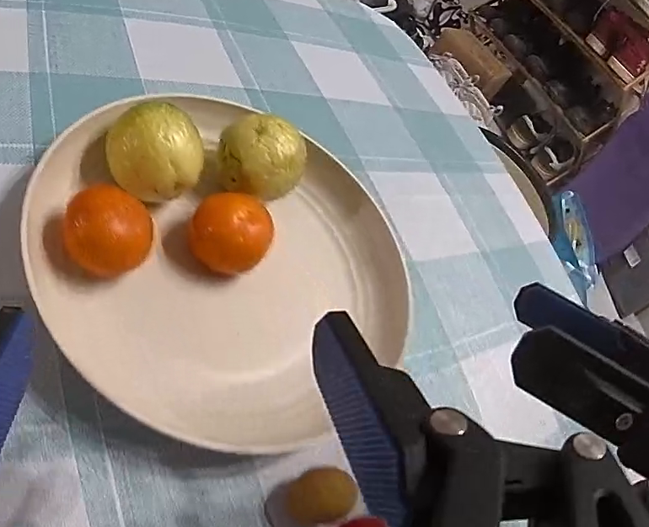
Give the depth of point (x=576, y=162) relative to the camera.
approximately 150.0 centimetres
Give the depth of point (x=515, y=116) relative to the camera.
approximately 160.7 centimetres
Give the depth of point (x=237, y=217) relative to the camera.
approximately 22.8 centimetres
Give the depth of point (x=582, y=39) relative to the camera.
approximately 136.6 centimetres
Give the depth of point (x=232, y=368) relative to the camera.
approximately 22.5 centimetres
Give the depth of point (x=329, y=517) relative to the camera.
approximately 19.6 centimetres
